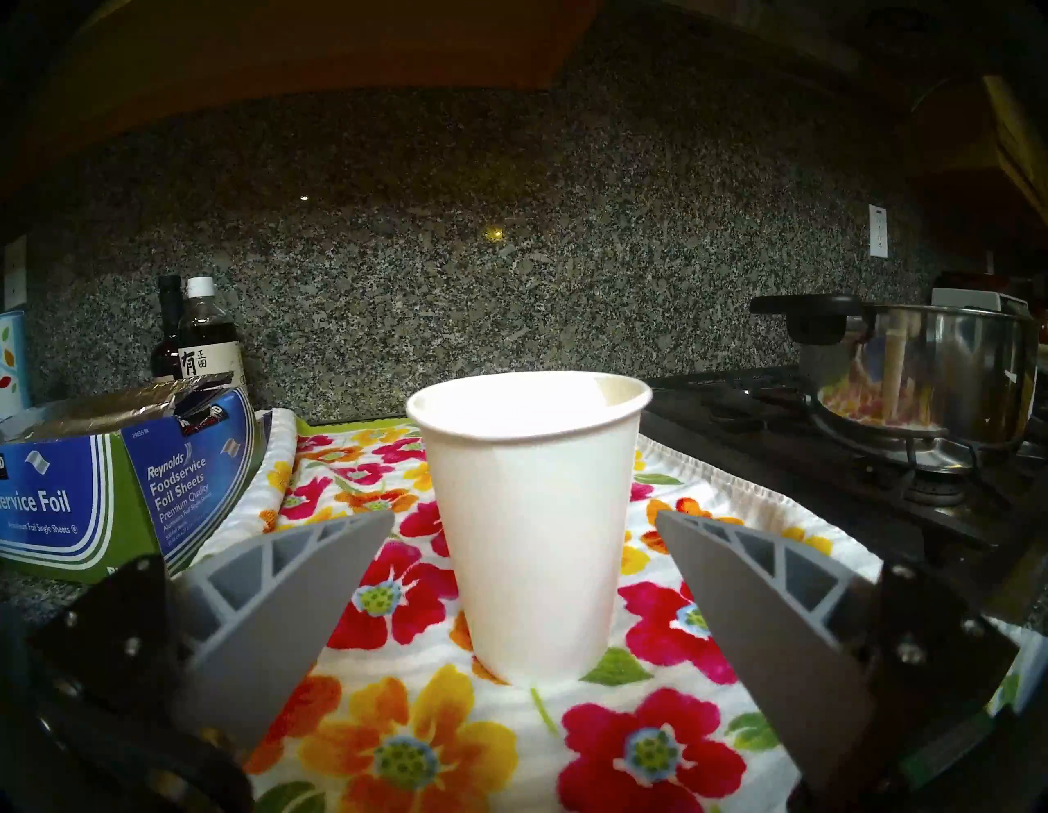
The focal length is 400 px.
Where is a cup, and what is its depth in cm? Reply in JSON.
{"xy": [529, 453], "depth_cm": 10.5}
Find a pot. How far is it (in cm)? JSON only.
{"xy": [911, 379], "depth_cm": 21.2}
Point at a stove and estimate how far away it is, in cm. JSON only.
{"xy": [711, 410], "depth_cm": 42.6}
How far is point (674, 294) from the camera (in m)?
0.64
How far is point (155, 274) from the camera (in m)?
0.45
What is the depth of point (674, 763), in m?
0.10
